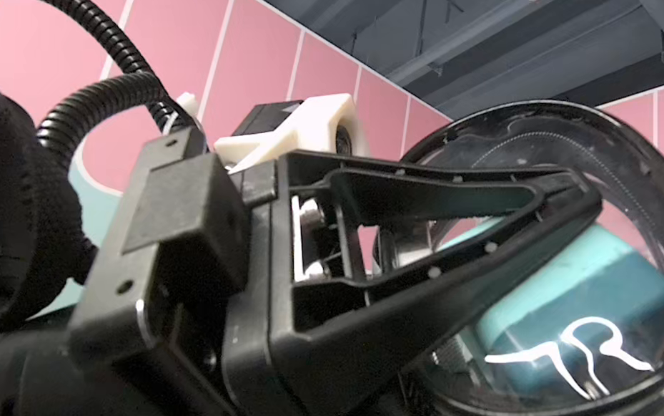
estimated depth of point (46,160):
141 millimeters
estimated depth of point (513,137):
141 millimeters
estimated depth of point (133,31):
612 millimeters
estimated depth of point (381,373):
93 millimeters
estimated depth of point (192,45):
646 millimeters
